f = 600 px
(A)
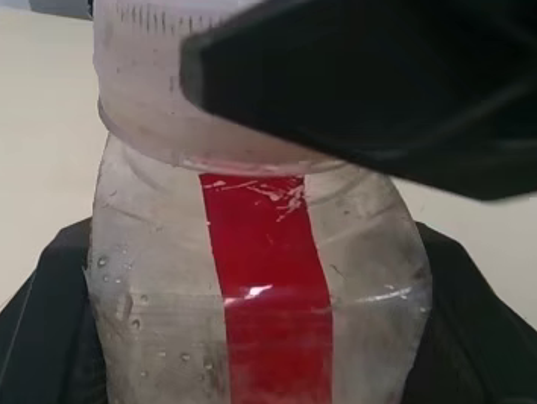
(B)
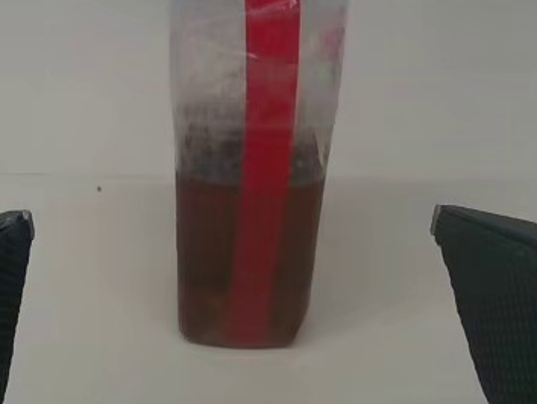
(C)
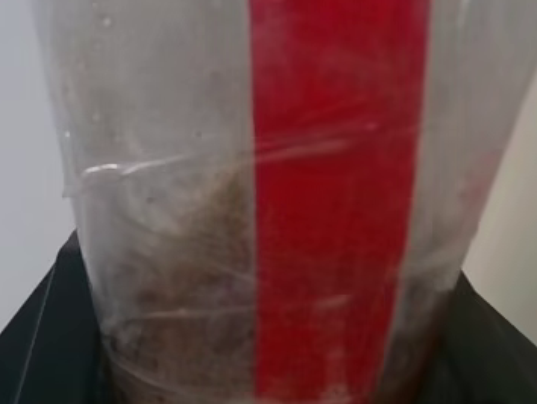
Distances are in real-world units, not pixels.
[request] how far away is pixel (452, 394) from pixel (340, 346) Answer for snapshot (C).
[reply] Just about 13 millimeters.
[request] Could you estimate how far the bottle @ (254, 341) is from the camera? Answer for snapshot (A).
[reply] About 64 millimeters.
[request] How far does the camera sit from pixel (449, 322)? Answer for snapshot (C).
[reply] 69 millimeters, roughly.
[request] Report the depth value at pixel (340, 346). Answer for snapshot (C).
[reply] The depth is 63 millimeters.
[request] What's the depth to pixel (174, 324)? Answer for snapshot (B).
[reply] The depth is 212 millimeters.
